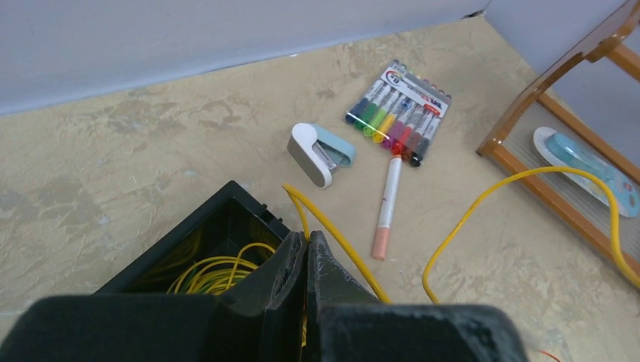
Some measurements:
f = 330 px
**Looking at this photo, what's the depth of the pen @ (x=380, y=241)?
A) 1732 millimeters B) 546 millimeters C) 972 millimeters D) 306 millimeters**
D)

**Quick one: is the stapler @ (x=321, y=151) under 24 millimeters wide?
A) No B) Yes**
A)

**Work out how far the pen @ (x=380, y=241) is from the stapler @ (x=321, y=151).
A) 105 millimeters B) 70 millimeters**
A)

